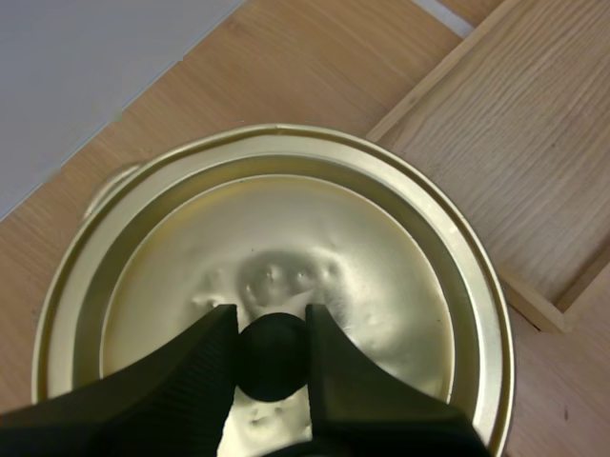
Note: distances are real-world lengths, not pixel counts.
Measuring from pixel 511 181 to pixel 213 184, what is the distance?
0.187 meters

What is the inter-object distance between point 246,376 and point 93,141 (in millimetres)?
224

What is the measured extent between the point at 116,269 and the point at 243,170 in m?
0.062

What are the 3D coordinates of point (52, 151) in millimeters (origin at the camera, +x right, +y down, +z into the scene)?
(-185, -54, 262)

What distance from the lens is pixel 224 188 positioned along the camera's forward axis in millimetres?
151

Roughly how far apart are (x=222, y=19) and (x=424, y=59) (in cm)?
15.1

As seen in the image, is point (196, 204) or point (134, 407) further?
point (196, 204)

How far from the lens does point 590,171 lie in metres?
0.233

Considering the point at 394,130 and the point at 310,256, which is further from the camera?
the point at 394,130

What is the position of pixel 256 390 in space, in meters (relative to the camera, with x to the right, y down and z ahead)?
(-0.018, 0.053, 0.120)

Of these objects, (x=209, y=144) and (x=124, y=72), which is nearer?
(x=209, y=144)

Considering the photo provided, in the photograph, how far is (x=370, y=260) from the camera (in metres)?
0.149

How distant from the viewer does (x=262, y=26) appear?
27.3 cm

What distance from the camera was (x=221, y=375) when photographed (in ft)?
0.347

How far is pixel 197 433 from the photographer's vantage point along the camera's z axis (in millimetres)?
88

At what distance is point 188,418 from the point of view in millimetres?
82

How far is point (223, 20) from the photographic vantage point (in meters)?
0.275

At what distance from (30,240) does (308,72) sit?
22.5 centimetres

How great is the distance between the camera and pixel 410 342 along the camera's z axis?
0.145 m

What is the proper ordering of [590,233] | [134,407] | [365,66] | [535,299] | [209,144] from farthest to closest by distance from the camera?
1. [365,66]
2. [590,233]
3. [535,299]
4. [209,144]
5. [134,407]

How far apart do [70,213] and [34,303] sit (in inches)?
2.48

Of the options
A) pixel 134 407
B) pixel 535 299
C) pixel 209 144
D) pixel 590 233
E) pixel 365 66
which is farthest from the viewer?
pixel 365 66

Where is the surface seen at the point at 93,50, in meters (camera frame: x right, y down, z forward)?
(-0.164, -0.133, 0.276)
